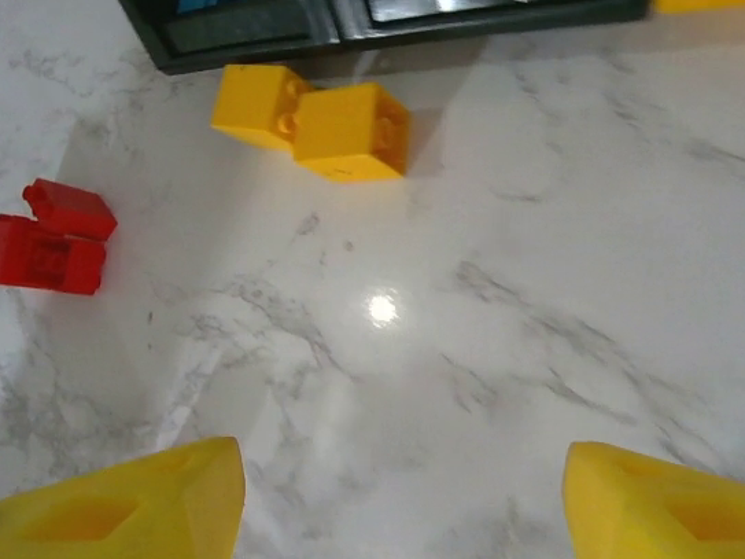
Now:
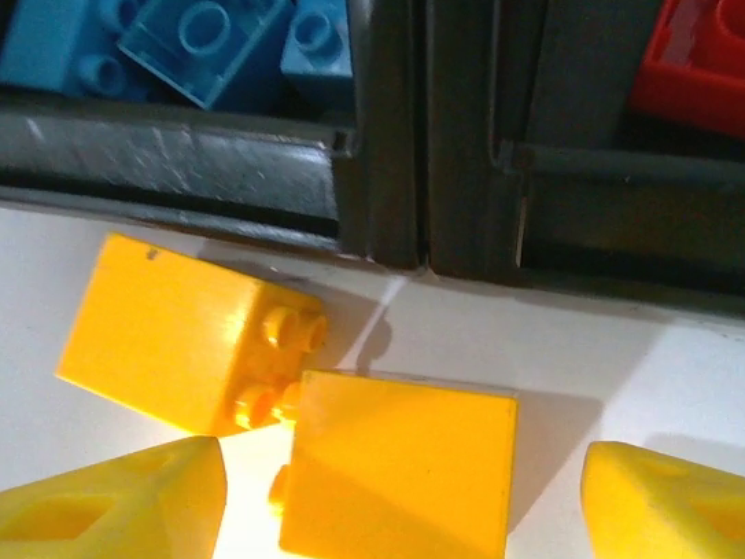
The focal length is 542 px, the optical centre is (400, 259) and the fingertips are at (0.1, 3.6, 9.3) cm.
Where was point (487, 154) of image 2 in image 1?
out of view
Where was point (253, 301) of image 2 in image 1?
[281, 76]
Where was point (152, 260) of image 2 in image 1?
[243, 70]
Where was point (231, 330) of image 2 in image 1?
[273, 90]
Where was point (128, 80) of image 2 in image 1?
[228, 1]
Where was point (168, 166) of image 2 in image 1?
[244, 27]
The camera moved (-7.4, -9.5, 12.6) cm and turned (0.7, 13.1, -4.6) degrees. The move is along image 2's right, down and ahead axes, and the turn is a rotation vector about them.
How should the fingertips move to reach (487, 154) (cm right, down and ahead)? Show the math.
Match in image 1: out of view, so can't triangulate
Depth: about 7.8 cm
Right of the camera = (x - centre x) * depth / focal length = (487 - 400) * 7.8 / 542 = 1.3 cm
Down from the camera = (y - centre y) * depth / focal length = (154 - 259) * 7.8 / 542 = -1.5 cm
Offset = (right, down, depth) - fingertips = (1.3, -1.5, 7.8) - (0.1, 3.6, 9.3) = (1.2, -5.1, -1.5) cm
Is that point where the fingertips would close? no
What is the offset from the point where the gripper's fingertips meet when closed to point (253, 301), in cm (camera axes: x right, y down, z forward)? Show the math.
Match in image 1: (281, 76)
Lens distortion: small
Corrected for the turn = (281, 76) rotated by (-0.7, -13.1, 4.6) degrees = (159, 55)
Parallax in y = 55 - 301 = -246 px
Pixels from centre = 55 - 259 = -204 px
Depth = (focal length * move down - pixels from centre * move ahead) / parallax = (542 * (-9.5) - (-204) * 12.6) / (-246) = (-5149 - (-2570.4)) / (-246) = -2578.6 / (-246) = 10.5 cm
Right of the camera = (x - centre x) * depth / focal length = (253 - 400) * 10.5 / 542 = -2.8 cm
Down from the camera = (y - centre y) * depth / focal length = (301 - 259) * 10.5 / 542 = 0.8 cm
Offset = (right, down, depth) - fingertips = (-2.8, 0.8, 10.5) - (0.1, 3.6, 9.3) = (-2.9, -2.8, 1.2) cm
Is that point where the fingertips would close? no
